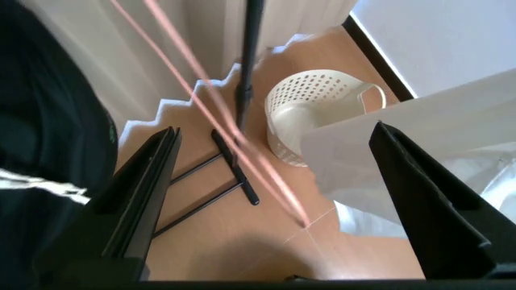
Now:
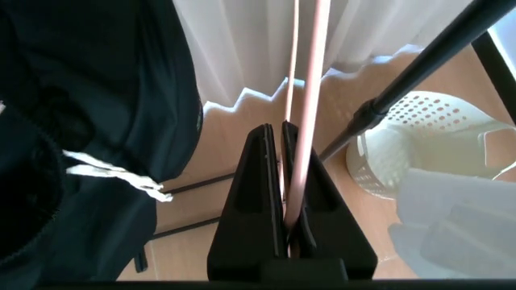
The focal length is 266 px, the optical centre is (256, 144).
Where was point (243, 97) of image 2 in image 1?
[163, 109]
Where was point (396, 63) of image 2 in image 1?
[290, 51]
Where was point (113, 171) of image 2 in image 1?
[31, 182]
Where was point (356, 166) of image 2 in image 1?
[274, 144]
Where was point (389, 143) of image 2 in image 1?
[299, 120]
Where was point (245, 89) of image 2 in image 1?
[162, 100]
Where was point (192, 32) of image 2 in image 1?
[88, 56]
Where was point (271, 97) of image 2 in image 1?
[189, 102]
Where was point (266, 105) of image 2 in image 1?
[186, 111]
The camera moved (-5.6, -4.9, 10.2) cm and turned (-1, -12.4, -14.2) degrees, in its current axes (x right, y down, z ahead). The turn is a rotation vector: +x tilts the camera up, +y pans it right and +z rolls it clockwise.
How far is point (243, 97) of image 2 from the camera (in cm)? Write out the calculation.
Same point in image 1: (163, 109)
Lens distortion: small
Corrected for the turn = (163, 109) rotated by (1, 12.4, 14.2) degrees = (234, 92)
Parallax in x = 234 − 243 = -9 px, too small to triangulate
Depth by eye ≈ 126.4 cm
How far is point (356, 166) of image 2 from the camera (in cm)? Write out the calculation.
Same point in image 1: (274, 144)
Lens distortion: small
Corrected for the turn = (274, 144) rotated by (1, 12.4, 14.2) degrees = (333, 151)
Parallax in x = 333 − 356 = -23 px
Pixels from centre = 333 − 256 = 77 px
Depth = (focal length × move right − pixels from centre × move ahead) ÷ parallax = (266 × (-5.6) − 77 × 10.2) ÷ (-23) = (-1489.6 − 785.4) ÷ (-23) = -2275 ÷ (-23) = 98.9 cm
